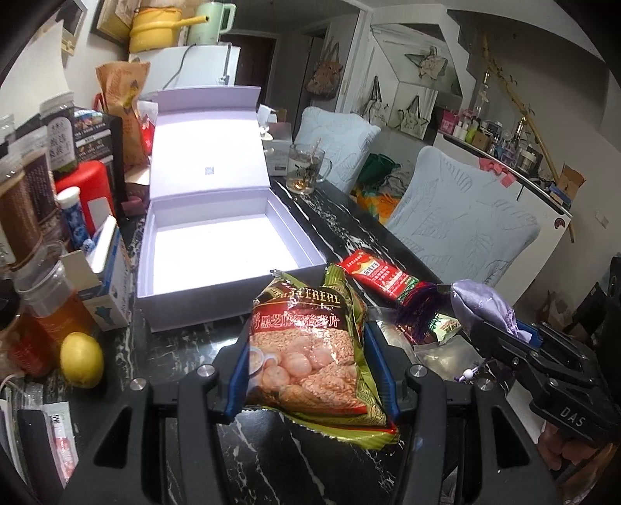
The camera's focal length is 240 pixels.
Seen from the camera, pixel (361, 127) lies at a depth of 29.1 inches.
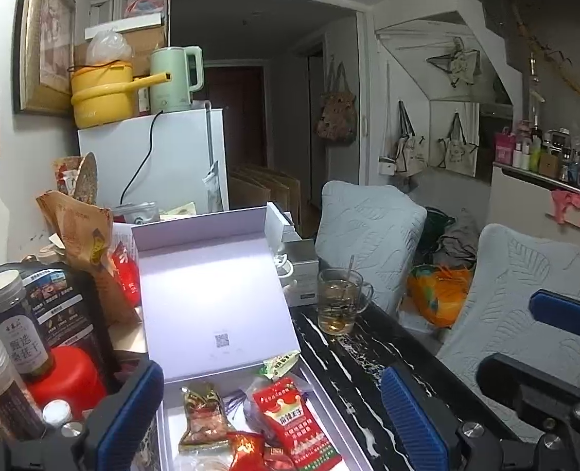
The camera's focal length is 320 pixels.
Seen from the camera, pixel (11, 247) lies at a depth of 18.6 inches.
